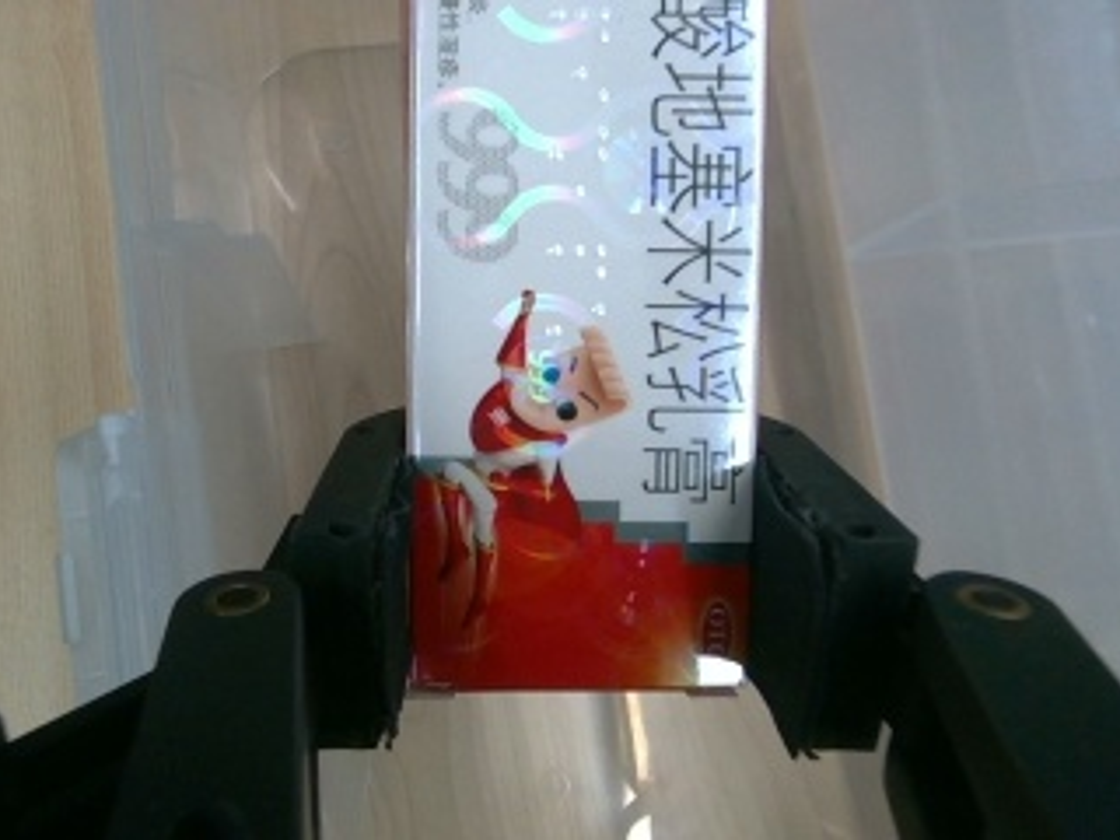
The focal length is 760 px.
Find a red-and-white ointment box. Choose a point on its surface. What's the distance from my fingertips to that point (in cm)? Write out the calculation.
Where the fingertips would meet: at (558, 478), depth ~ 11.2 cm
Red-and-white ointment box: at (586, 127), depth ~ 8.8 cm
Forward = object depth - fingertip depth = 8.8 - 11.2 = -2.4 cm
Right of the fingertips ~ 0.1 cm
Down from the fingertips ~ -4.3 cm
Straight-line distance = sqrt(forward**2 + right**2 + down**2) = sqrt((-2.4)**2 + 0.1**2 + (-4.3)**2) = 4.9 cm
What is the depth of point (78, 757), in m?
0.064
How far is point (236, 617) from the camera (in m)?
0.067
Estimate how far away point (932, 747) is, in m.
0.067
